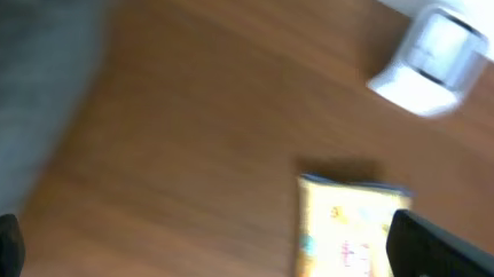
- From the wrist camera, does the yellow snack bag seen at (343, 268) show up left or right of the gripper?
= right
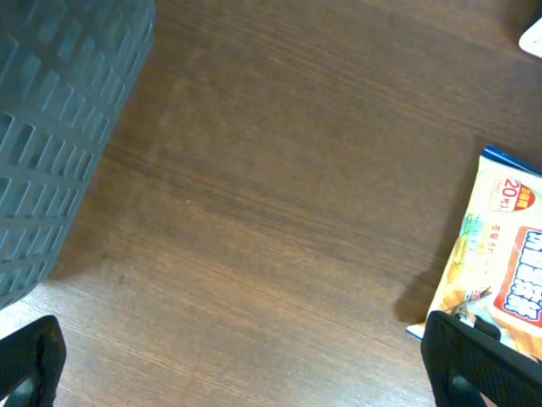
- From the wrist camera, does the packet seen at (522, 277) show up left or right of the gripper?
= right
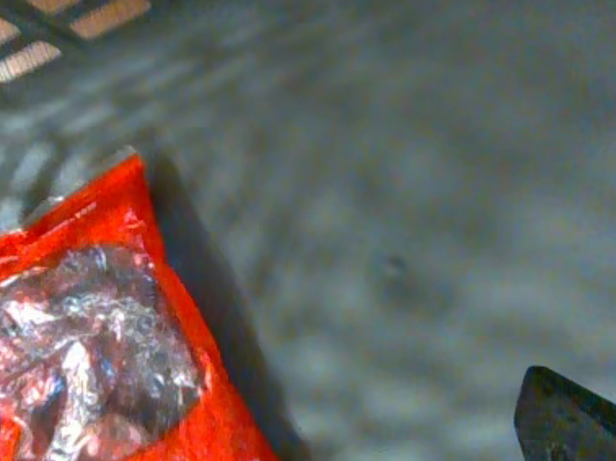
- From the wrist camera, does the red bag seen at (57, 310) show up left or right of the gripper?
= left
